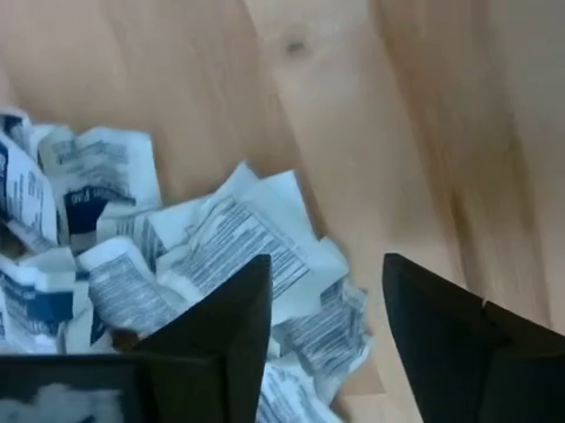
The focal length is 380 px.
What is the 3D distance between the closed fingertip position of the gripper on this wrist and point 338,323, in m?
0.03

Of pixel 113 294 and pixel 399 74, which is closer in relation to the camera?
pixel 399 74

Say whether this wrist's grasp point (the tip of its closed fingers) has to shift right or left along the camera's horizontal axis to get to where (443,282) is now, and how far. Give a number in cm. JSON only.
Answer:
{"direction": "right", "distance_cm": 2.0}

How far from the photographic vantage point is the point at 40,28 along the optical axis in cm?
12.8

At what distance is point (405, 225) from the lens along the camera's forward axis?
0.383 feet

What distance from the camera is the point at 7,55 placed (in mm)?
135

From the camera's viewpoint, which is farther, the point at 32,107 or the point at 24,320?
the point at 32,107

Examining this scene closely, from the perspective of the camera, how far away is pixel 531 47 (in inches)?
3.56

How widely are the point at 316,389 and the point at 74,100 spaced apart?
5.18 inches

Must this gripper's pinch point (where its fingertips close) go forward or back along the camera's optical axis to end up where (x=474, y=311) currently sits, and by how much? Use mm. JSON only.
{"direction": "back", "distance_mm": 40}

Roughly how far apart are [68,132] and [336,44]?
8.9 cm

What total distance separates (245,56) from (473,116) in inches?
2.62

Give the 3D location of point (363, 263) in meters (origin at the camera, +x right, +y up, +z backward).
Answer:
(0.027, -0.017, -0.126)

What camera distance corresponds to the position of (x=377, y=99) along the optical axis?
106 millimetres

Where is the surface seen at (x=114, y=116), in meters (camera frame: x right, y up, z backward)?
(-0.057, 0.032, -0.132)

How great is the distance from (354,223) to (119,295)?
79mm

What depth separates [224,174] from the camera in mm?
128

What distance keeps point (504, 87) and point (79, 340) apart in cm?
14.6

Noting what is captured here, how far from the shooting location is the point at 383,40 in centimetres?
10.0

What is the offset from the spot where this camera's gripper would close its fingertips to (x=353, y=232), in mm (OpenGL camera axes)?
(7, 11, -14)

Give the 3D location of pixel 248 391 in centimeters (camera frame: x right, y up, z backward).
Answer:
(-0.7, -3.6, -7.8)

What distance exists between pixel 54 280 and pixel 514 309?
0.14 m

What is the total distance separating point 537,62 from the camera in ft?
0.30

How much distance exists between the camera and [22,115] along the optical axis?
0.408ft

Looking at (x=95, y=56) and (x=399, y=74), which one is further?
(x=95, y=56)
